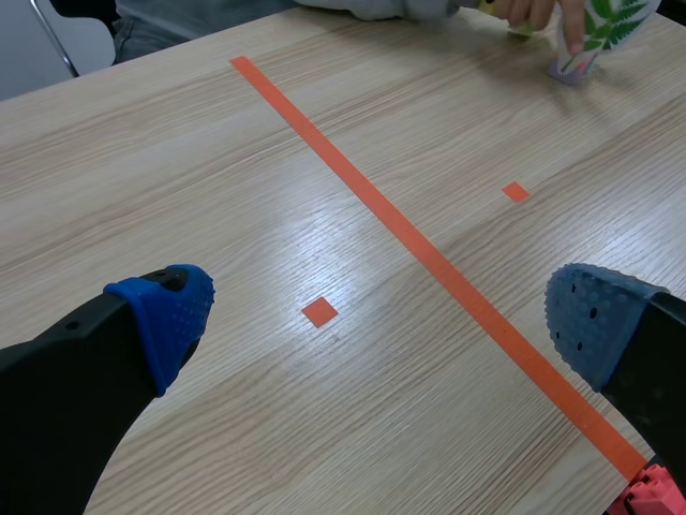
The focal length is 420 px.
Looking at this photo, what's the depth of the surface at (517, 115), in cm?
I'd say 45.0 cm.

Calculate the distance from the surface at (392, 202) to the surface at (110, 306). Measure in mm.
It comes to 316 mm.

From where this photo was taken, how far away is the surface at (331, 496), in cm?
I'd estimate 25.3 cm.

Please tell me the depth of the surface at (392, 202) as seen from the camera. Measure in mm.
379 mm, roughly.

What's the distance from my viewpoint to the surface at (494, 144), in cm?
Somewhere near 42.5 cm.

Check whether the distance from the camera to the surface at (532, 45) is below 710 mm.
yes

